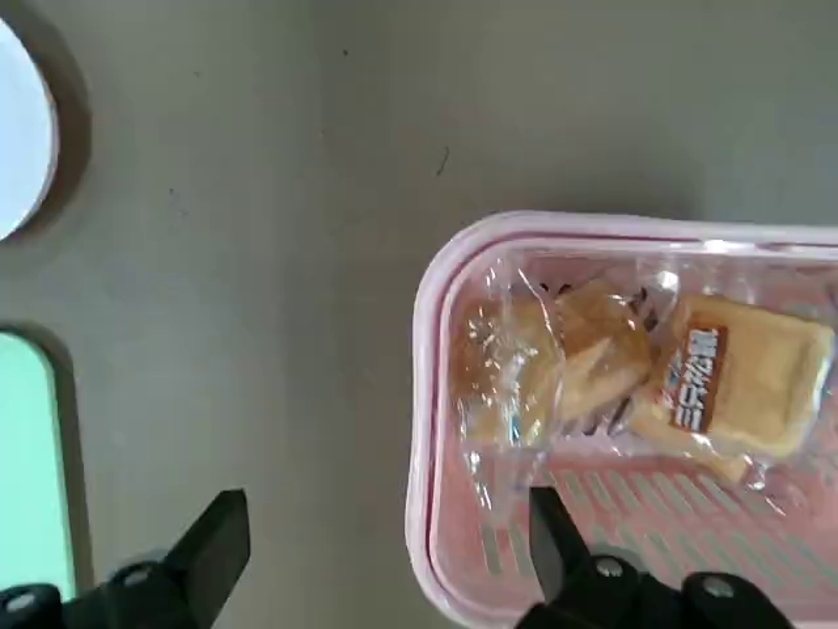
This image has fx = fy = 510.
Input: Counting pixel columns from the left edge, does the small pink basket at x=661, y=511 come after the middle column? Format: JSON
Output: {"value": "yes"}
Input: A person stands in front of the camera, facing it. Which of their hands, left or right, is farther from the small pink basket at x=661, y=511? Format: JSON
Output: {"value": "right"}
